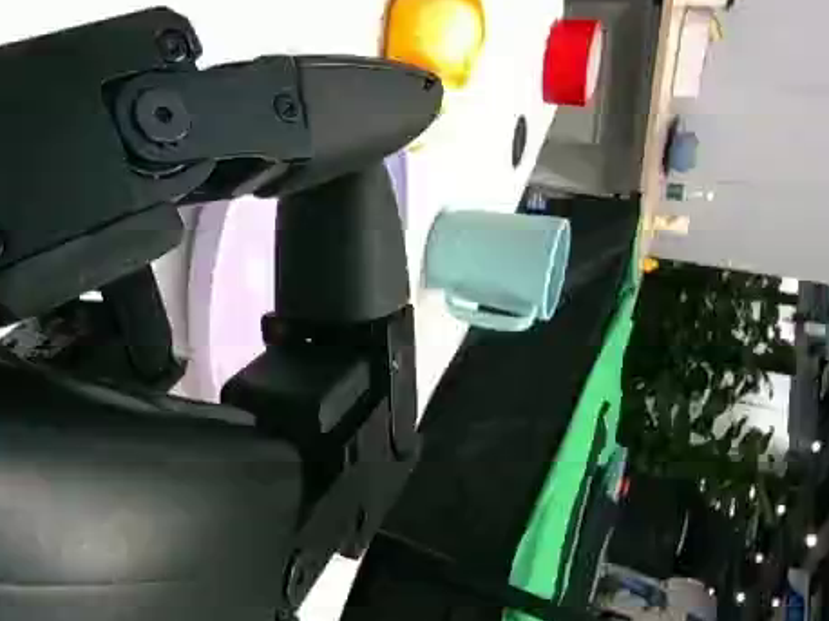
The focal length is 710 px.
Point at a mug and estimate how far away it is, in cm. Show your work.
Position in the image: (502, 267)
Endpoints: (424, 263), (565, 277)
Apparent size = sqrt((565 - 424)^2 + (277 - 263)^2) = 142 px
Physical size: about 10.9 cm
Distance = focal length * physical size / apparent size = 710 * 10.9 / 142 = 54.5 cm
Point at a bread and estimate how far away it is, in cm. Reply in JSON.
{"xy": [437, 20], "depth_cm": 39.4}
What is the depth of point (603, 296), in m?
1.08
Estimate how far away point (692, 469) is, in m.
3.88
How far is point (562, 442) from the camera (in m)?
0.91
